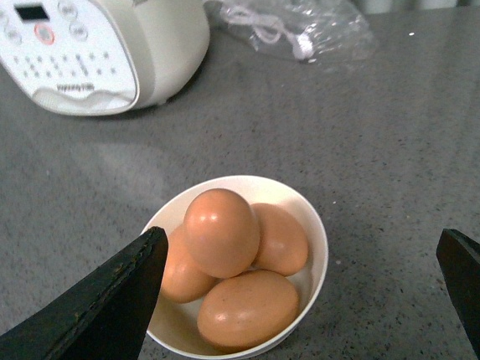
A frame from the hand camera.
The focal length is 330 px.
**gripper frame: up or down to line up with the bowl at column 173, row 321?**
down

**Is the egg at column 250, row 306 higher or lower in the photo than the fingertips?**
lower

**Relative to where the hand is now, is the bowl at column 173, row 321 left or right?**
left

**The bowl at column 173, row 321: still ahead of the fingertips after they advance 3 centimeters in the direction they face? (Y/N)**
Y

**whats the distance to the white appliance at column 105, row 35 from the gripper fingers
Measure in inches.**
11.6 inches

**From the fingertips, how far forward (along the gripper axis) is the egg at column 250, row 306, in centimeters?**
3.7 centimeters

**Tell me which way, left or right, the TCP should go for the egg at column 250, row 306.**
left

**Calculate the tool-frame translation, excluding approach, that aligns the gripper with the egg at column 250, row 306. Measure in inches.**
left 0.7 inches, then down 3.2 inches

